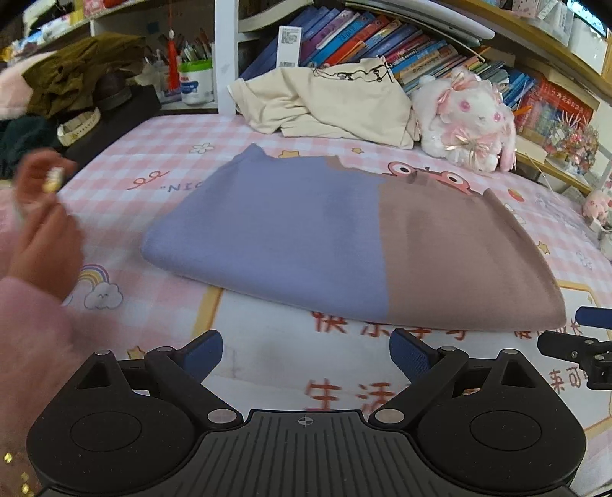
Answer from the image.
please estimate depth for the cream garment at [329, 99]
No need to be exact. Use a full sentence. The camera sees the cream garment at [329, 99] at a depth of 44 centimeters.
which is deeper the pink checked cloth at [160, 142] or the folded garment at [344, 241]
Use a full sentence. Between the pink checked cloth at [160, 142] and the folded garment at [344, 241], the object deeper in the scene is the pink checked cloth.
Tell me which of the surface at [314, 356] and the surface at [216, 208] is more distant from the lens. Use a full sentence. Looking at the surface at [314, 356] and the surface at [216, 208], the one further back is the surface at [216, 208].
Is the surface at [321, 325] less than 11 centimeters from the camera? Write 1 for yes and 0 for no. 0
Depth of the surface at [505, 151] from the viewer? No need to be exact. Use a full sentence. The photo places the surface at [505, 151] at a depth of 41 centimeters.
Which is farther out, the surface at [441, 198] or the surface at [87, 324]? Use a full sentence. Between the surface at [441, 198] and the surface at [87, 324], the greater distance from the camera belongs to the surface at [441, 198].
